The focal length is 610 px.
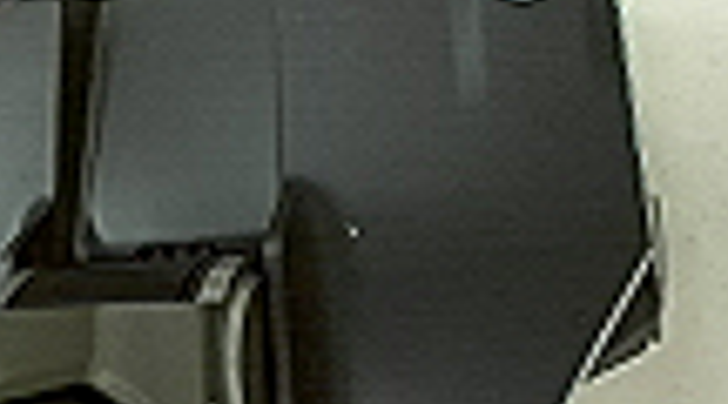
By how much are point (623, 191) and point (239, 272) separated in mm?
231

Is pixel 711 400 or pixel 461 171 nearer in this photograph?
pixel 461 171

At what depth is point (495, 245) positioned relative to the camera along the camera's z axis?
1.251 feet

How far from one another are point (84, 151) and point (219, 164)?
0.12m

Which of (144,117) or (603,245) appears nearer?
(603,245)

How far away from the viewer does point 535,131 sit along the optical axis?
1.272 feet

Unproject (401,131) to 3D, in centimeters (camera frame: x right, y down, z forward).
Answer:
(2.4, -4.7, 40.3)

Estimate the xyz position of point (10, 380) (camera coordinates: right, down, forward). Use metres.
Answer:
(-0.123, 0.062, 0.204)

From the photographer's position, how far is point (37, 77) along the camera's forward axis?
19.03 inches

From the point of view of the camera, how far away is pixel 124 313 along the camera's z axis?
0.27m

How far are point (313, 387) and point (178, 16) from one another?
1.047 feet

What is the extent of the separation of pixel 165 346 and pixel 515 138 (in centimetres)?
24.2

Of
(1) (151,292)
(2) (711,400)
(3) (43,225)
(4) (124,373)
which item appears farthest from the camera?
(2) (711,400)

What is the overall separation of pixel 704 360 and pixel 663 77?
0.28m

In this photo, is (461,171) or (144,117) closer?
(461,171)

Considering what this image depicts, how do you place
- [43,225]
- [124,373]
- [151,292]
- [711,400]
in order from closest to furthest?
[124,373] → [151,292] → [43,225] → [711,400]

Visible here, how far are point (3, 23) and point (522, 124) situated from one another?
434 millimetres

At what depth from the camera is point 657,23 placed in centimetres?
63.7

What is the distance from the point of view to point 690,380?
24.62 inches

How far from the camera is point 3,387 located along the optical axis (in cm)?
20.1

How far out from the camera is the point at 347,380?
1.251ft

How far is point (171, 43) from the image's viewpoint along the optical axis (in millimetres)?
494

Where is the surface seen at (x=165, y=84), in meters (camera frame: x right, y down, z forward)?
(-0.166, -0.099, 0.494)
